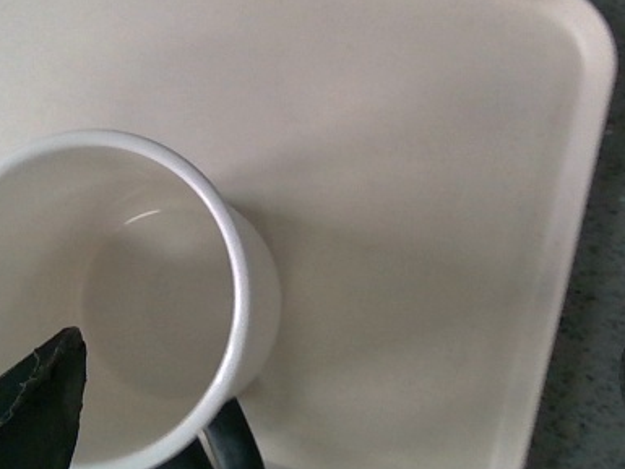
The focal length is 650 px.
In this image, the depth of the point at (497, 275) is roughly 25 cm.
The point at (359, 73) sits 27 cm from the camera.
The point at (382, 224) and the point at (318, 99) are 6 cm apart.
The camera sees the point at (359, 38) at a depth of 27 cm.
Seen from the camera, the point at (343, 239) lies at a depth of 26 cm.
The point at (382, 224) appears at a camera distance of 26 cm.
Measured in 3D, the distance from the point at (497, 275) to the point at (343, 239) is 6 cm.
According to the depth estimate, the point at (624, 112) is 26 cm from the camera.
